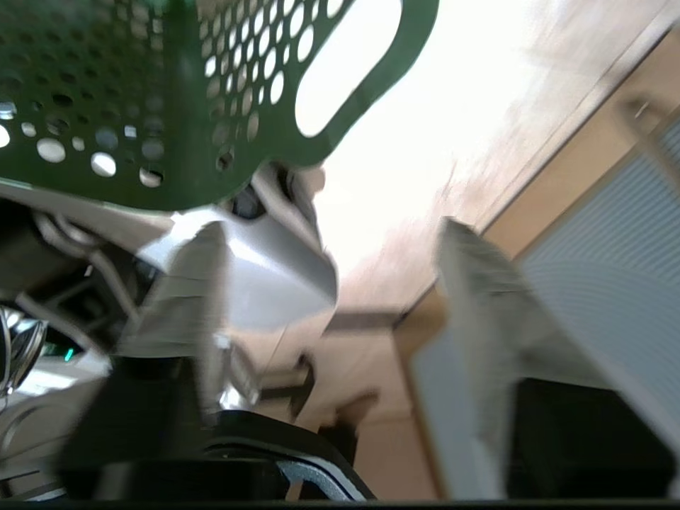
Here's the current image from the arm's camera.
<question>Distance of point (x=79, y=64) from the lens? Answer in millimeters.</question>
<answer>413 millimeters.</answer>
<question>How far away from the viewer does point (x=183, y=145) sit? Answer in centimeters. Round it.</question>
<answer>42 centimeters.</answer>
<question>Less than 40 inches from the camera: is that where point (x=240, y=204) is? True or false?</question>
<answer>True.</answer>
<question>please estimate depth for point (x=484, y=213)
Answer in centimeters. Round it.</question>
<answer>110 centimeters.</answer>
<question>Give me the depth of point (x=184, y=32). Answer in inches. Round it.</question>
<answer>19 inches.</answer>
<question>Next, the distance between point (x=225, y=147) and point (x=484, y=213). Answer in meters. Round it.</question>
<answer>0.83 meters.</answer>
